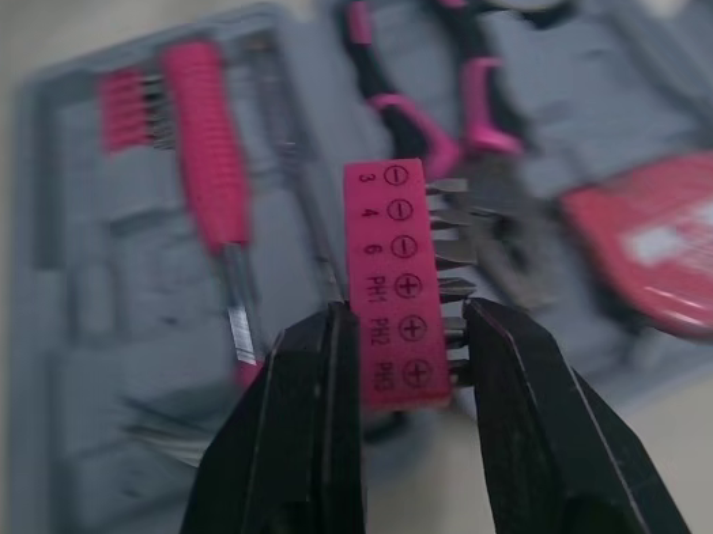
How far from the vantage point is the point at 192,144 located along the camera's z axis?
19.6 centimetres

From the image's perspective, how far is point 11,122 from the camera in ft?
0.79

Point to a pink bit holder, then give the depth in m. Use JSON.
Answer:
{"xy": [392, 277], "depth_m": 0.099}

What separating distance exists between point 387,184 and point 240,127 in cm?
12.5

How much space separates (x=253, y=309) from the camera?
6.66 inches

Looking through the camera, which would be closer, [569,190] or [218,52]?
[569,190]

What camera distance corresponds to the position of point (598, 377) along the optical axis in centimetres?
14.7

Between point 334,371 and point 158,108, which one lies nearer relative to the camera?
point 334,371

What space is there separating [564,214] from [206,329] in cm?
11.8

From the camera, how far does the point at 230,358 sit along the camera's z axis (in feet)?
0.53

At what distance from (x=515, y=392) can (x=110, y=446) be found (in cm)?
13.5

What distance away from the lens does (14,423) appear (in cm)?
15.9

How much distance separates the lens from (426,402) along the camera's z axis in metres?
0.09

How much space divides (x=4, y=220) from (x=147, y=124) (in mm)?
68

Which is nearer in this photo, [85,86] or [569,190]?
[569,190]

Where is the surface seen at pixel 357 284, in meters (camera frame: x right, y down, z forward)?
(0.000, 0.003, 0.098)

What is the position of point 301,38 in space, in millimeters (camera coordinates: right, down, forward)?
(-23, -93, 220)

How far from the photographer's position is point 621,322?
0.513 feet
